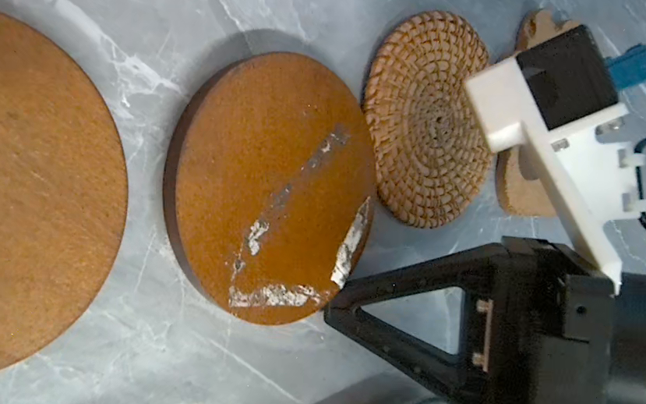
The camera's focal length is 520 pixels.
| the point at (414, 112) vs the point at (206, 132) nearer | the point at (206, 132) |
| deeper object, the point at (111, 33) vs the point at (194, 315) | the point at (194, 315) |
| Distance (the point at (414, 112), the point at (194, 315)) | 15 centimeters |
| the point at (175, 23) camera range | 20 centimeters |
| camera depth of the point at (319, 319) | 26 centimeters |
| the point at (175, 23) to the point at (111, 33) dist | 3 centimeters |
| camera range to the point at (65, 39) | 17 centimeters |
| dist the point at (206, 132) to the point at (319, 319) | 11 centimeters |
